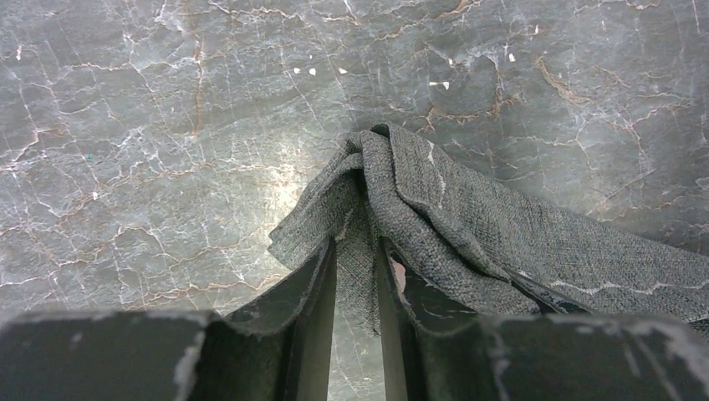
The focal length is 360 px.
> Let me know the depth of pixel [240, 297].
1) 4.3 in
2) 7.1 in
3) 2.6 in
2) 7.1 in
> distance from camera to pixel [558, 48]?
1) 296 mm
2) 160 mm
2) 160 mm
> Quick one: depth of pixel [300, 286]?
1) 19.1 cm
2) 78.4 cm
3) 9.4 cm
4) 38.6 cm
3) 9.4 cm
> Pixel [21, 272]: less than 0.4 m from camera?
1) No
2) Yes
2) Yes
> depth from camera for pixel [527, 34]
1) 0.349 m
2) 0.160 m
2) 0.160 m
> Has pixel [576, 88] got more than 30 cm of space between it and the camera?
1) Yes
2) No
2) No
